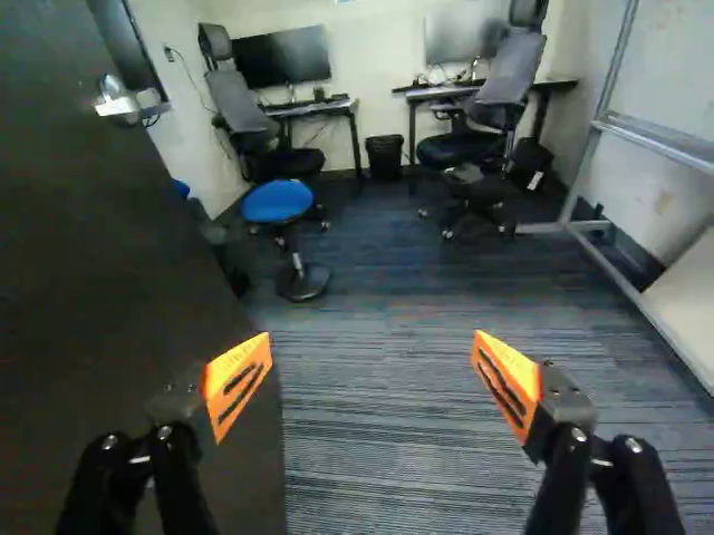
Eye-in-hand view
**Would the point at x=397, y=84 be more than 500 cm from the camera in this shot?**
No

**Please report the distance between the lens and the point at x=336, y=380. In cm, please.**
I'd estimate 107.5 cm.

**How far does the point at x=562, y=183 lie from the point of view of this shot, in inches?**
Somewhere near 83.3 in.

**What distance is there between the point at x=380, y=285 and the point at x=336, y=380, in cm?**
Best guess: 59.9 cm.

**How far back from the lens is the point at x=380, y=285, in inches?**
That's 58.9 in.

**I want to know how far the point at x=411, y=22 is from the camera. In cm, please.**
209.1 cm or so.

